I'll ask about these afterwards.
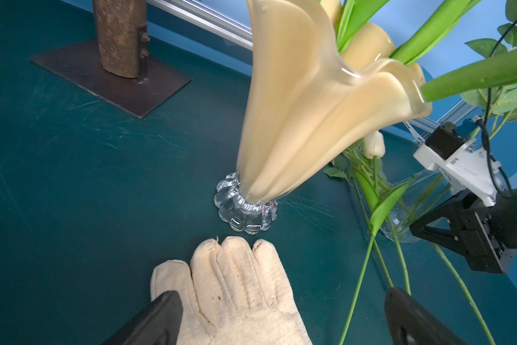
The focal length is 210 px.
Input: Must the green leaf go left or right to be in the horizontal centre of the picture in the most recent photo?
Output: Left
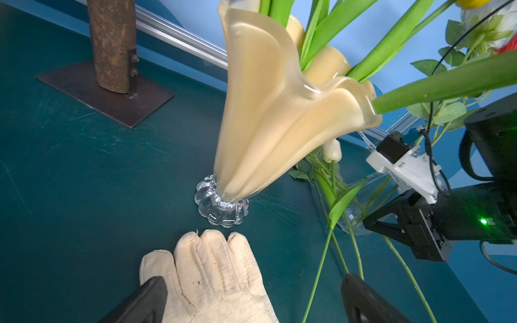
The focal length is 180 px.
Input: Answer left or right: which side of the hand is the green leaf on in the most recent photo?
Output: Right
